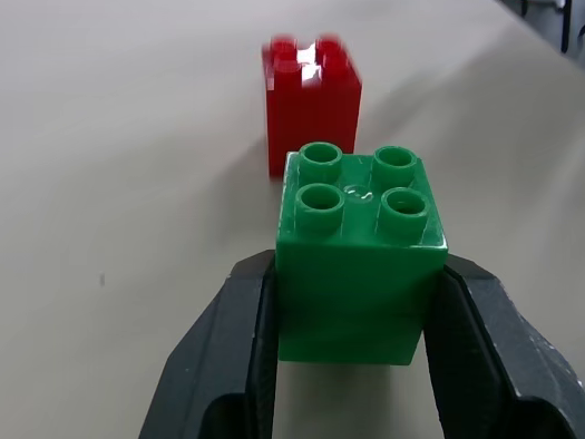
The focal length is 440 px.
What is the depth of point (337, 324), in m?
0.098
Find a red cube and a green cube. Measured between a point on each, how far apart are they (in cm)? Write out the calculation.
Red cube: pixel (312, 84), depth ≈ 14.0 cm
Green cube: pixel (361, 246), depth ≈ 8.3 cm
Difference across the image ≈ 5.2 cm
Depth difference = 14.0 - 8.3 = 5.7 cm
Straight-line distance = √(difference across the image² + depth difference²) = √(5.2² + 5.7²) = 7.7 cm
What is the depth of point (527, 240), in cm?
13.9
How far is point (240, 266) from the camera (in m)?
0.089
